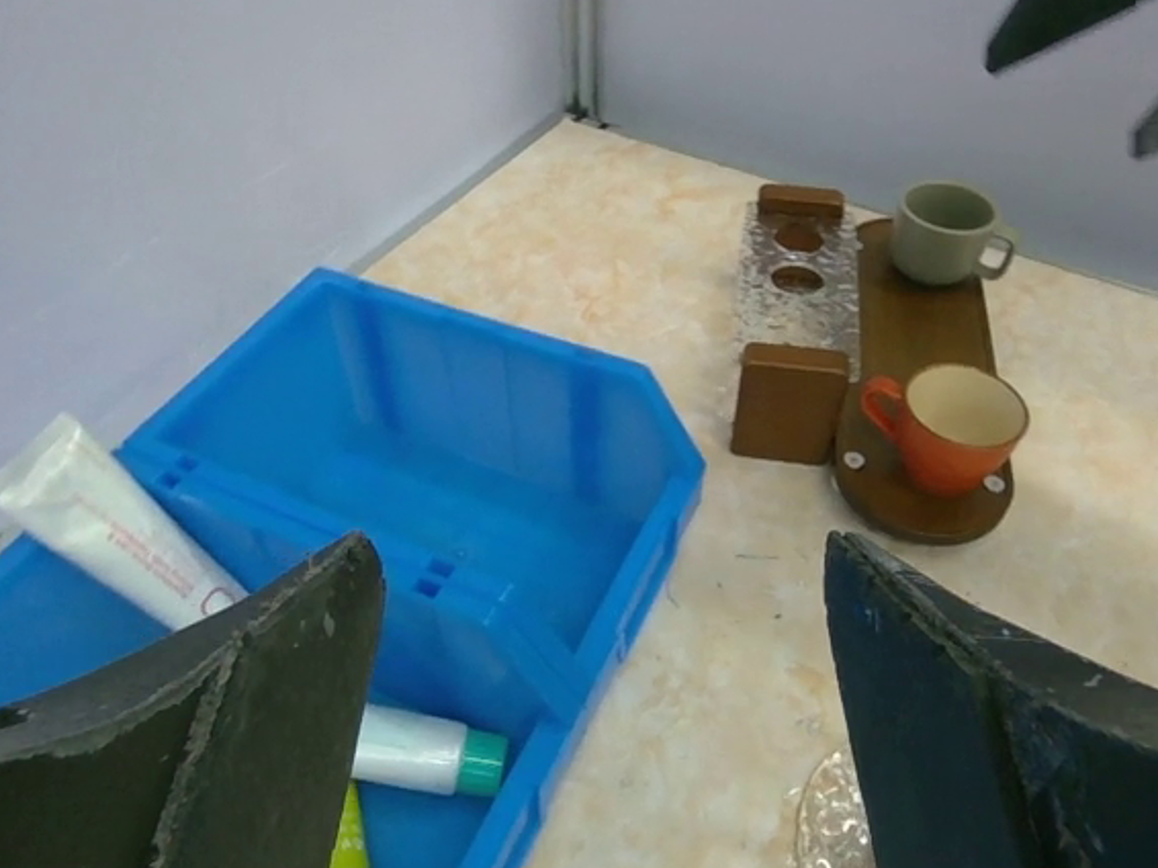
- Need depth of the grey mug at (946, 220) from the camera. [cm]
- Roughly 62.1 cm.
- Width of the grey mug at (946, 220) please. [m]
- roughly 0.079 m
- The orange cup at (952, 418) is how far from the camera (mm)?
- Close to 457 mm.
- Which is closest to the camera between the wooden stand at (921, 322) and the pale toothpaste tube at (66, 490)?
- The pale toothpaste tube is the nearer one.
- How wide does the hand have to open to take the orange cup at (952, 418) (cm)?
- I'd put it at 6.8 cm.
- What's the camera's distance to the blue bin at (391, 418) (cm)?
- The depth is 55.0 cm.
